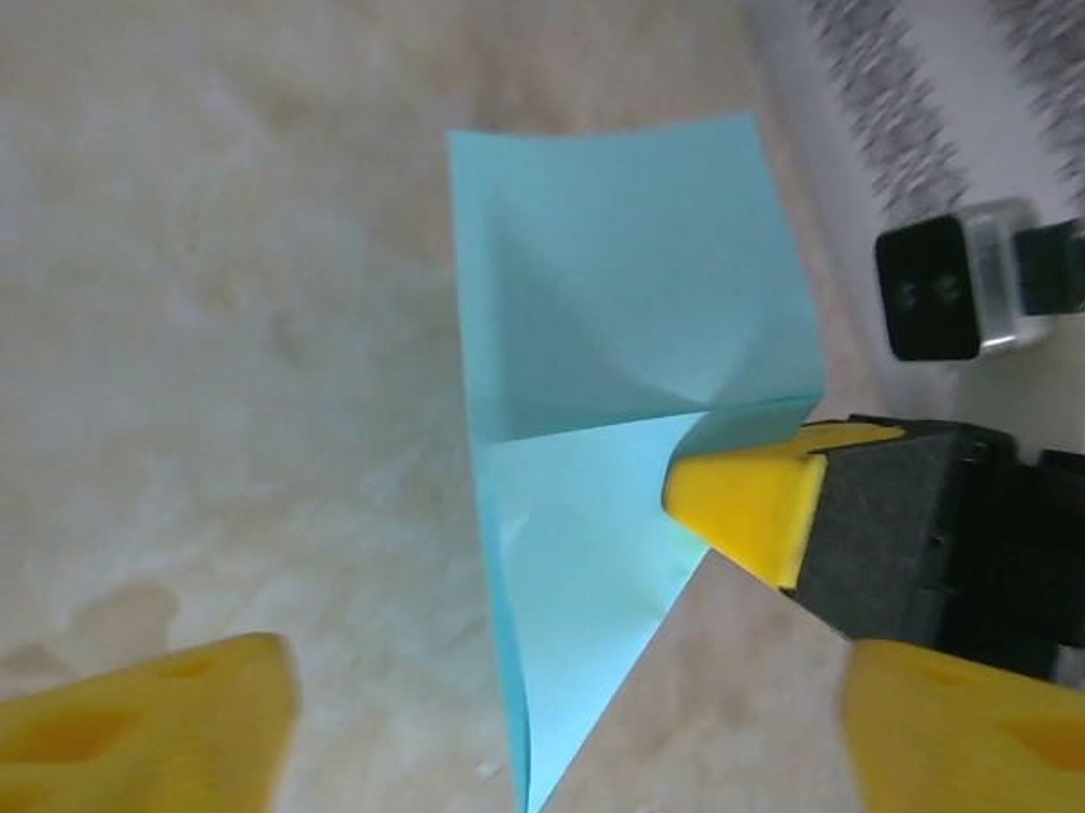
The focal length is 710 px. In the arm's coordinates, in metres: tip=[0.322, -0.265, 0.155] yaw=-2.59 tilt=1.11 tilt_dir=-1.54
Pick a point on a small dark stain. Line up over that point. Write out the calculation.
Small dark stain: at (117, 617)
Going straight down, the gripper lands at: (187, 703)
Offset right in the image: about -0.022 m
Offset up in the image: about 0.020 m
Image right, in the arm's axes = (cos(yaw), sin(yaw)) = (cos(-2.59), sin(-2.59)) = (-0.852, -0.524)
Image up, in the arm's axes = (-sin(yaw), cos(yaw)) = (0.524, -0.852)
Move = offset right * image right + offset up * image up = -0.022 * (-0.852, -0.524) + 0.020 * (0.524, -0.852) = (0.029, -0.006) m
New position = tip + move = (0.322, -0.265) + (0.029, -0.006) = (0.351, -0.271) m
Distance to move = sqrt(0.029^2 + (-0.006)^2) = 0.030 m
Lined up before moving (within 0.02 m)? 0.030 >= 0.02, so no
